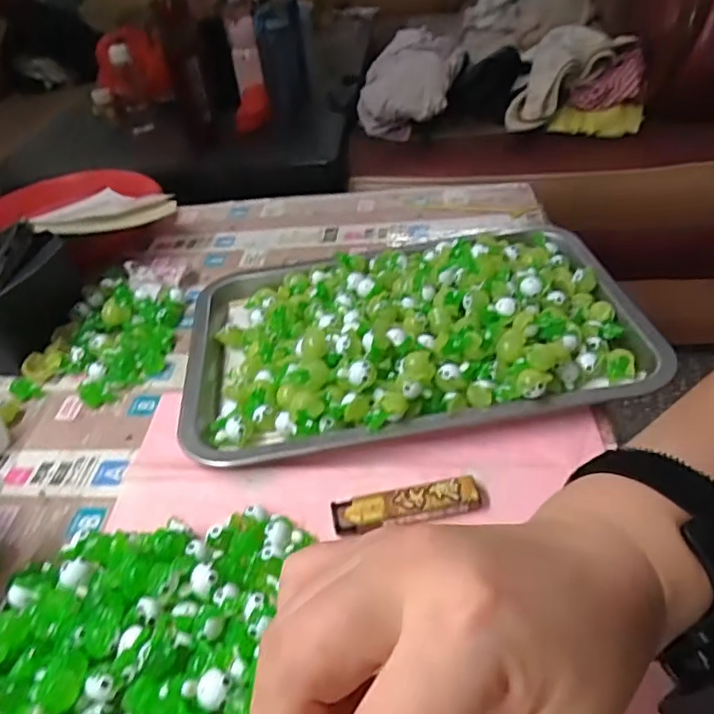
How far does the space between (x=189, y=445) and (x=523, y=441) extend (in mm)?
199

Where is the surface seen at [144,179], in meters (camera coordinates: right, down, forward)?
(-0.231, -0.193, 0.660)

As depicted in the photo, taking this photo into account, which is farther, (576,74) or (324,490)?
(576,74)

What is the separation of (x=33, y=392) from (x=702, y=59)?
3.745 feet

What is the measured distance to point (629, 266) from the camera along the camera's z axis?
114.7 centimetres

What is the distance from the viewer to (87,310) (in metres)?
0.50

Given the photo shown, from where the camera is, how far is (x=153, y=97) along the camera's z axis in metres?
1.25

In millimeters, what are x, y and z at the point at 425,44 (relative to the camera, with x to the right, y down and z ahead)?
(116, -531, 1030)

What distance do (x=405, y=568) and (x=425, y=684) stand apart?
0.101ft

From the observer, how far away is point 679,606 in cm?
20.1

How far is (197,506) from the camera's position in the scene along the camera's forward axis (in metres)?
0.36

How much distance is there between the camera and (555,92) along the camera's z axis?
957 millimetres

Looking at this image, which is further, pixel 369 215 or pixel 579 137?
pixel 579 137

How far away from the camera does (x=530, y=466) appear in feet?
1.15

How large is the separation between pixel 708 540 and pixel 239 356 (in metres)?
0.33

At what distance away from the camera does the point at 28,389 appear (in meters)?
0.44

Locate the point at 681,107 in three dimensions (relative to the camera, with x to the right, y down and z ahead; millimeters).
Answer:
(581, -447, 1086)

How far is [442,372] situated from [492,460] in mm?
60

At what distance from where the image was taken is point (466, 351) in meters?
0.39

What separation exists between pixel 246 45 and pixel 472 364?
1.00 m

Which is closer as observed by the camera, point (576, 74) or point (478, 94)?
point (576, 74)

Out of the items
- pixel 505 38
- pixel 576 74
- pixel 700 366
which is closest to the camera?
pixel 576 74

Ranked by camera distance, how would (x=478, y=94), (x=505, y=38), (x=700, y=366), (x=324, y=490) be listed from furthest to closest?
(x=700, y=366) → (x=505, y=38) → (x=478, y=94) → (x=324, y=490)
